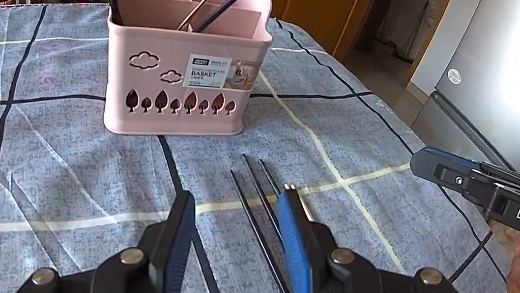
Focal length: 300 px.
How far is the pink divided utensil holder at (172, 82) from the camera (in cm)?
26.4
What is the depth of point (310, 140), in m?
0.342
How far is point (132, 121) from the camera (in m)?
0.282
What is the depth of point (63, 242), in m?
0.176
